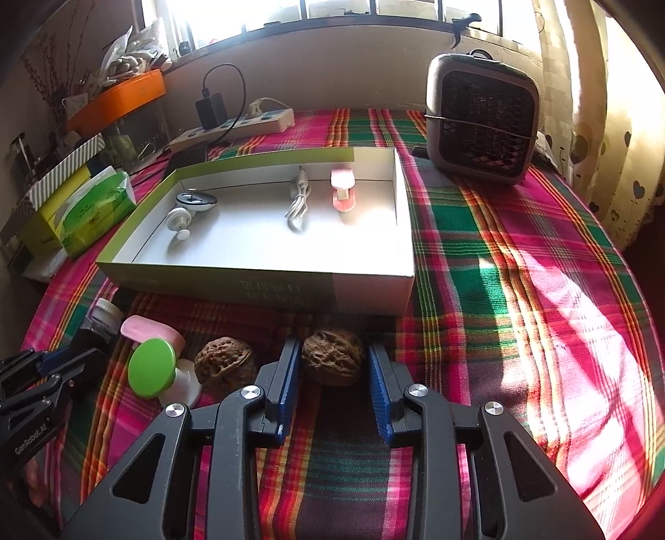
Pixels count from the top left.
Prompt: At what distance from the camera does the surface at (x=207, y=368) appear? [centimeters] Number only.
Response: 10.3

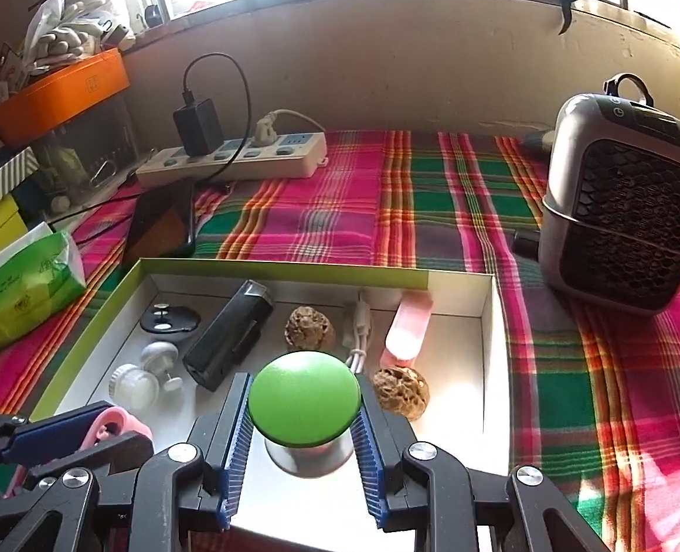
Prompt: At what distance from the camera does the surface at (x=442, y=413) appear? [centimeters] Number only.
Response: 16.9

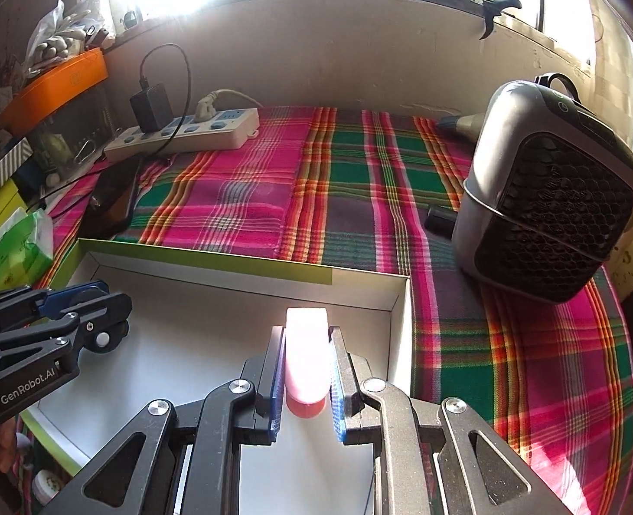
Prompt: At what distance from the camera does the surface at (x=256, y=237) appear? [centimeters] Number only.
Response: 19.3

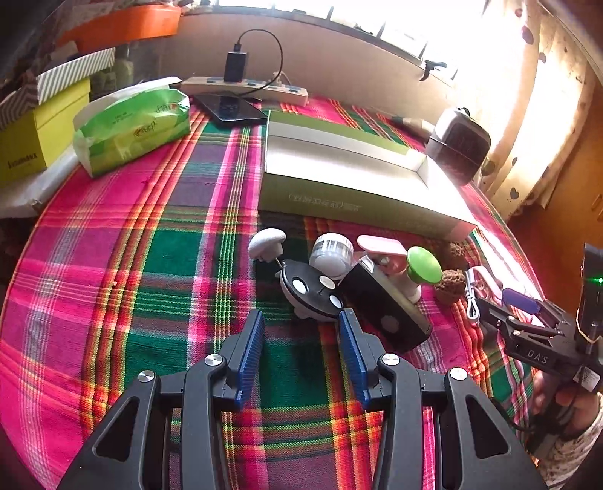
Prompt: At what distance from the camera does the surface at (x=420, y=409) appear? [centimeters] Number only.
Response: 5.1

